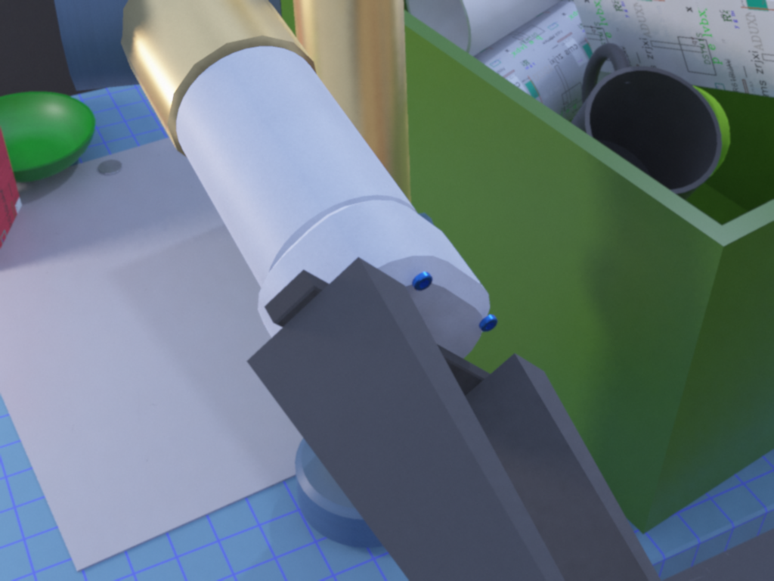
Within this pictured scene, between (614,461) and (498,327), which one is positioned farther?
(498,327)

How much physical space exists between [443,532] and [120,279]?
63.9 cm

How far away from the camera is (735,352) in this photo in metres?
0.568

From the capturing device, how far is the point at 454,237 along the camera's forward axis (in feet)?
2.269

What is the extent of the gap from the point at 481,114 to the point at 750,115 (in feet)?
1.024

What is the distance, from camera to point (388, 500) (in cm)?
21.0

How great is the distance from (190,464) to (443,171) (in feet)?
0.790

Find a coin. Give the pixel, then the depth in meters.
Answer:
(109, 167), 0.908 meters

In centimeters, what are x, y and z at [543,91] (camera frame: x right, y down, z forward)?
(10.6, -13.4, 73.5)

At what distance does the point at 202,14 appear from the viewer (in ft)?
1.048

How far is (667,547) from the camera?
0.635 m

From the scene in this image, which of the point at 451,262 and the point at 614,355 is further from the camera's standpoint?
the point at 614,355

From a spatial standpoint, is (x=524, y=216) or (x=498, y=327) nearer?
(x=524, y=216)

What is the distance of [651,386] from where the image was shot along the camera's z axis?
57.8cm

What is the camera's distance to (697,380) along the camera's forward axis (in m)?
0.560

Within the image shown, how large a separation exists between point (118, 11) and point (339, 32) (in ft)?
0.467

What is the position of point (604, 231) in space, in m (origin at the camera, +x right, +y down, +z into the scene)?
(0.113, -0.031, 0.562)

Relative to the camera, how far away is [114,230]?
84.9cm
